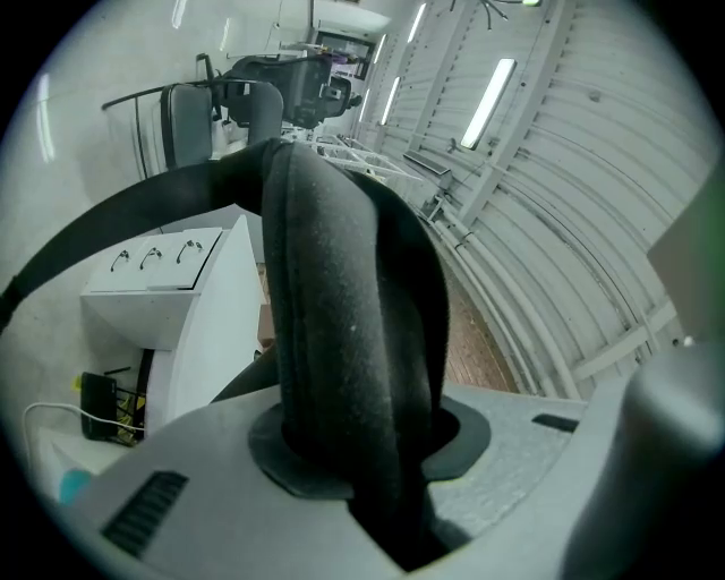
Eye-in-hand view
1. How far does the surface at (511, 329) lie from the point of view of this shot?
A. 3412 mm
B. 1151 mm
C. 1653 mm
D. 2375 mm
B
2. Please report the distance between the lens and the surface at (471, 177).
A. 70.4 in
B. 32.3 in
A
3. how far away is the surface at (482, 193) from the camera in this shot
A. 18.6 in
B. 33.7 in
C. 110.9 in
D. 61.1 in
D
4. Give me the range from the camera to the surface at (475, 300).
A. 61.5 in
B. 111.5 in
A
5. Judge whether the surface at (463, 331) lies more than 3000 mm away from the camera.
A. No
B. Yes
A
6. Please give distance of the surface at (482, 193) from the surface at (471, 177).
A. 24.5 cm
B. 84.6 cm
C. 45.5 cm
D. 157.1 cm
C
